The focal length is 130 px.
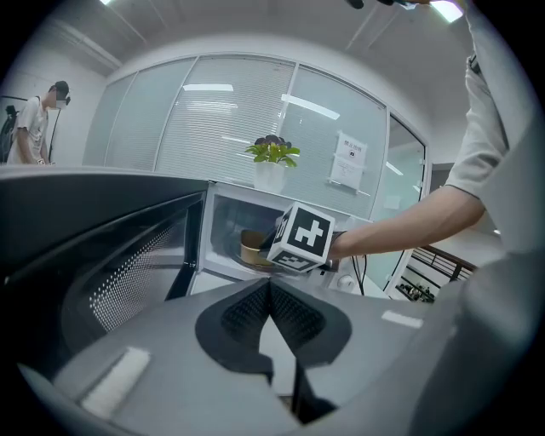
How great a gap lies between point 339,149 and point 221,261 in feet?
4.030

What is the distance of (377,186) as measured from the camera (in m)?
1.067

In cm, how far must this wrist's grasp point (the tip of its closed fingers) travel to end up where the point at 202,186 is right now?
19.9

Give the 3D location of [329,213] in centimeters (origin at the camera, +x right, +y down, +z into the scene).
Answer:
(13.2, -0.7, 27.9)

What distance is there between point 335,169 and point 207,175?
111.2 cm

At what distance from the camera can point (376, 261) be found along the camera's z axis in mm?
1238

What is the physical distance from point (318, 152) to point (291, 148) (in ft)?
2.853

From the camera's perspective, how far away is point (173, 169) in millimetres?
967

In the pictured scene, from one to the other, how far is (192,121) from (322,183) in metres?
1.299

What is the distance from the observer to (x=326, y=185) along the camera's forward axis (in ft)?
3.442

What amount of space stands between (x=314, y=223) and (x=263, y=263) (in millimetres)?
228

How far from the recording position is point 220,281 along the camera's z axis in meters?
0.315

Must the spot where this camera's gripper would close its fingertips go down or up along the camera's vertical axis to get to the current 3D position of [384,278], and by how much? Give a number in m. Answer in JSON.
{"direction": "down", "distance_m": 0.766}

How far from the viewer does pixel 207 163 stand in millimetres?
978

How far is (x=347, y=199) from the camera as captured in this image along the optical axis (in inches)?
42.55

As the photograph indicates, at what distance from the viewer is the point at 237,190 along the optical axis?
0.278m

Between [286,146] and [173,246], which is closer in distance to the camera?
[173,246]

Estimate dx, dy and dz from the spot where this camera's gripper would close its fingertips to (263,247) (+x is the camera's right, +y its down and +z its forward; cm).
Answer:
(-2.7, 2.3, 20.1)

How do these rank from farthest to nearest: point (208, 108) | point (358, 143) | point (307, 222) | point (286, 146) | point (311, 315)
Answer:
point (358, 143) → point (208, 108) → point (286, 146) → point (307, 222) → point (311, 315)

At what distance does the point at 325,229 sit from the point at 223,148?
3.589 ft

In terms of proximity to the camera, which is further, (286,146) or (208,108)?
(208,108)

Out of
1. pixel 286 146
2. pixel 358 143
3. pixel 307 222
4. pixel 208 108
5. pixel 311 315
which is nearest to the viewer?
pixel 311 315

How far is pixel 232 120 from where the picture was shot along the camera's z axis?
3.021ft

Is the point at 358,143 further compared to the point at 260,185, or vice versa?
the point at 358,143

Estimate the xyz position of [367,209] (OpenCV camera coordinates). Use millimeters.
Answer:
(962, -73, 1109)

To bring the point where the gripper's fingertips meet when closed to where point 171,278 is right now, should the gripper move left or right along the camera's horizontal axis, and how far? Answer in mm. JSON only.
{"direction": "left", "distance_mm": 174}

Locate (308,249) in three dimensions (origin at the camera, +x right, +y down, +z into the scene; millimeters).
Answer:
(46, 40, 153)
